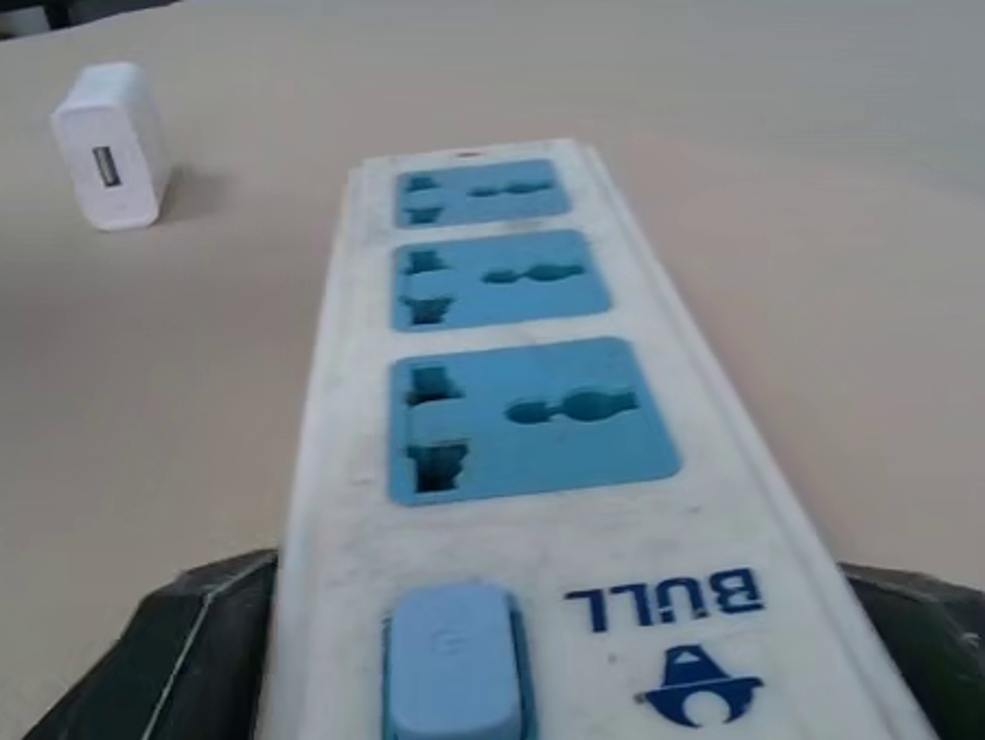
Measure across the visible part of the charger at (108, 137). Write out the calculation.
Real size ≈ 5.6 cm
Edge pixels: (88, 69), (136, 229)
Size in pixels = √((136 − 88)² + (229 − 69)²) = 167 px
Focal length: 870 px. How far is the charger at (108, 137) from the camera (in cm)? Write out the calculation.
Distance from the camera = focal length × real size ÷ size in pixels = 870 × 5.6 ÷ 167 = 29.2 cm
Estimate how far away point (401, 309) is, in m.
0.13
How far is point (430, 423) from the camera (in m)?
0.10
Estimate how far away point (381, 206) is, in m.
0.17
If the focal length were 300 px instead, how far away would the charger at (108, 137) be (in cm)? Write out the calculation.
Distance from the camera = focal length × real size ÷ size in pixels = 300 × 5.6 ÷ 167 = 10.1 cm
